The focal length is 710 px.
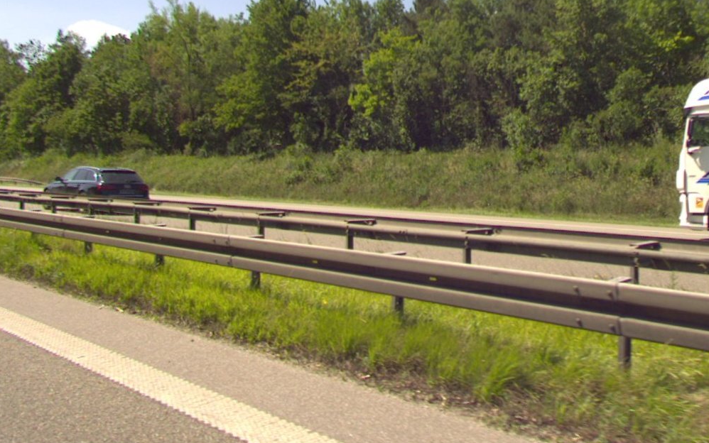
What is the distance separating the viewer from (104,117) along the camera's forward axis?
232 ft

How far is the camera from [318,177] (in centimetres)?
4214

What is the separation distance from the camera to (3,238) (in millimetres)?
11864

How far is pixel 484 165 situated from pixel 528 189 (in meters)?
3.77

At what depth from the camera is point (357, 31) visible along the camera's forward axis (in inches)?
2111

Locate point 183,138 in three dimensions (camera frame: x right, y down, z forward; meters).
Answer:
(-15.35, -7.39, 65.93)

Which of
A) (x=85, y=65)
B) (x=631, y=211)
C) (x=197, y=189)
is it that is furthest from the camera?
(x=85, y=65)

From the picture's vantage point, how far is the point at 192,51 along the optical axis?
65856mm

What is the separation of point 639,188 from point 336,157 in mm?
23914

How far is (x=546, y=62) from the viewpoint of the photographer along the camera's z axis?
35025 millimetres

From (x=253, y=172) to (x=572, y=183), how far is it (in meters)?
23.4

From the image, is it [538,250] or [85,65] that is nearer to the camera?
[538,250]

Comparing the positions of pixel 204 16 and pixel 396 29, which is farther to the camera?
pixel 204 16

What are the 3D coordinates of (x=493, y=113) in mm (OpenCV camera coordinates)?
(8079, -6071, 40275)

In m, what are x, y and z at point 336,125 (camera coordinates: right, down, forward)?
(-1.31, -6.97, 52.92)

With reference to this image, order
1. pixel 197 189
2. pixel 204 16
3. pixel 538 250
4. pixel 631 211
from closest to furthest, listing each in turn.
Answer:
pixel 538 250, pixel 197 189, pixel 631 211, pixel 204 16

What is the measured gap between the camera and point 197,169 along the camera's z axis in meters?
53.7

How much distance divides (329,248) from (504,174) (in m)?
22.4

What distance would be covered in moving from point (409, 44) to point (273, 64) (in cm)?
1032

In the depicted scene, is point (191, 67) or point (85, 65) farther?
point (85, 65)

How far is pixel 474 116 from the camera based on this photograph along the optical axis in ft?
138

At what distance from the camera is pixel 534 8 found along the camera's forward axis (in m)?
38.4

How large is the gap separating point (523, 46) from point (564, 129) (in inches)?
486
